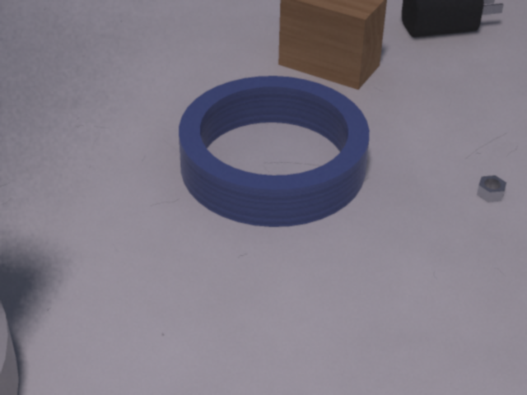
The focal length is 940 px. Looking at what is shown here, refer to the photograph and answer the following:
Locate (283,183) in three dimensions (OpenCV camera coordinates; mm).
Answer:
(10, -7, 447)

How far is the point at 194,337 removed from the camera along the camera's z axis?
405 mm

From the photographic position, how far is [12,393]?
14.44 inches

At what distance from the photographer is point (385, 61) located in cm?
57.5

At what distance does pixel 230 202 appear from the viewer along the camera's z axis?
1.494 feet

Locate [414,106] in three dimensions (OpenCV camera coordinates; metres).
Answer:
(0.087, -0.052, 0.539)

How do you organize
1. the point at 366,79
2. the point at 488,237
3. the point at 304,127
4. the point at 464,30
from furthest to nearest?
the point at 464,30 > the point at 366,79 > the point at 304,127 > the point at 488,237

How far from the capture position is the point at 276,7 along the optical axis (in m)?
0.62

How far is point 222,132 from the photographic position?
1.690 feet

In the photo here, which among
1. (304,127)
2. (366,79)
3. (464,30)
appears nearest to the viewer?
(304,127)

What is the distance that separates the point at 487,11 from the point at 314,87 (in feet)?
0.51

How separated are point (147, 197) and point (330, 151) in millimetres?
102

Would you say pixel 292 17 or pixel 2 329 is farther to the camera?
pixel 292 17

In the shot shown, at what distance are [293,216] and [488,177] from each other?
10.5 cm

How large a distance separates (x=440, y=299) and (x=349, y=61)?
0.573ft

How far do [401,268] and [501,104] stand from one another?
0.15m

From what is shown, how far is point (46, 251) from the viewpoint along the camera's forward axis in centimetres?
44.4

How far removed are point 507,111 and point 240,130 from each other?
154 mm

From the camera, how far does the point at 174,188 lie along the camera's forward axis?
480 mm

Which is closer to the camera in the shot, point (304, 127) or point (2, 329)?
point (2, 329)

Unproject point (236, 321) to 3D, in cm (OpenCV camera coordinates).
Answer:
(-1.2, 5.4, 41.2)

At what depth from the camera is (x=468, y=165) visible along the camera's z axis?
49.8 cm
